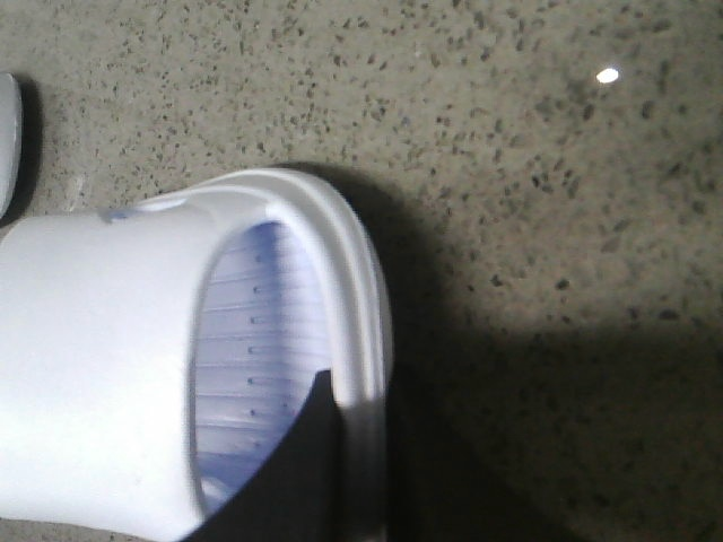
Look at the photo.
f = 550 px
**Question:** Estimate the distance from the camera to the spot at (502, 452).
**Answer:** Looks like 0.117 m.

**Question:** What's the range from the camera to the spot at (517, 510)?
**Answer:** It's roughly 0.066 m from the lens.

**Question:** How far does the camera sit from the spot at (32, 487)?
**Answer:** I'd say 0.133 m.

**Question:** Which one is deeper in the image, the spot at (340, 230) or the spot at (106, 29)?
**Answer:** The farther one is the spot at (106, 29).

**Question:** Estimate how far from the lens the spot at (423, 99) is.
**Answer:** 0.133 m, roughly.

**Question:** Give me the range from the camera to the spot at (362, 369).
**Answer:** That's 0.100 m.

